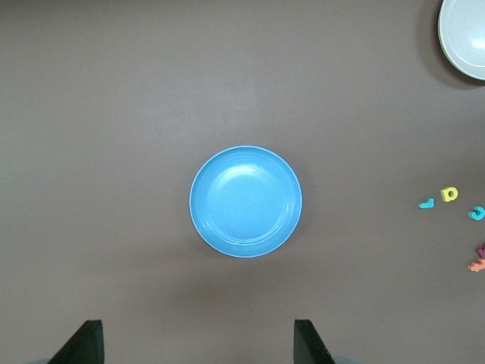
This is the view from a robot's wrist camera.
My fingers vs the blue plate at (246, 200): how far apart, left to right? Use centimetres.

From here, 5.7 cm right.

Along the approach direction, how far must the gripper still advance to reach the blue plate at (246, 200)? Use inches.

16.8 in forward.

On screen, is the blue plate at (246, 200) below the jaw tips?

No.

